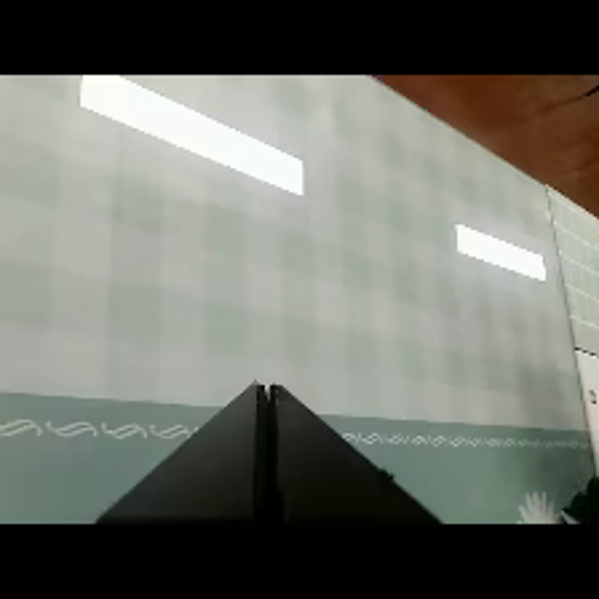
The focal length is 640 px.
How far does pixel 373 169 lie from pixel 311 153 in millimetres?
90

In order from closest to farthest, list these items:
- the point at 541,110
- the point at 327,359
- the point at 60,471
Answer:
1. the point at 60,471
2. the point at 327,359
3. the point at 541,110

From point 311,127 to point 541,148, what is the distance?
424 millimetres

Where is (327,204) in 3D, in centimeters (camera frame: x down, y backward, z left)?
(-9.6, -58.8, -4.4)

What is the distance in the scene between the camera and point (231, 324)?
1.564 feet

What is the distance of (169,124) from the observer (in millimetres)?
480

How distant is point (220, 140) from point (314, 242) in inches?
4.70

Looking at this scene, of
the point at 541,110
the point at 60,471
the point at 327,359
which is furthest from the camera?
the point at 541,110

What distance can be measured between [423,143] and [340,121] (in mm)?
145

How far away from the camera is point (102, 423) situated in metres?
0.389

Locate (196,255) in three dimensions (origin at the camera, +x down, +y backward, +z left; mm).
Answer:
(-40, -469, 60)

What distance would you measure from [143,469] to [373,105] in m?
0.459

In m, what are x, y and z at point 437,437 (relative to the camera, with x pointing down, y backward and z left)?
(0.123, -0.621, -0.153)

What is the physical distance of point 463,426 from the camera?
0.656 meters

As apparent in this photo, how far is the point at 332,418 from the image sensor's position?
1.737 feet

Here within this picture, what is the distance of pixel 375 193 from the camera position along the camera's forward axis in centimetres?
64.4

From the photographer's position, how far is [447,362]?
26.12 inches

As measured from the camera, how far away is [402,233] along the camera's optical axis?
0.660 metres

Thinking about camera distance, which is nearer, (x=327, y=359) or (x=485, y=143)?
(x=327, y=359)

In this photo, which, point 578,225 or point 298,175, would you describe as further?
point 578,225

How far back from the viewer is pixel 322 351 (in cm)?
53.8

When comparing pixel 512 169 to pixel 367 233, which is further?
pixel 512 169

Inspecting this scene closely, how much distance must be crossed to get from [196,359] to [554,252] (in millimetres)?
664
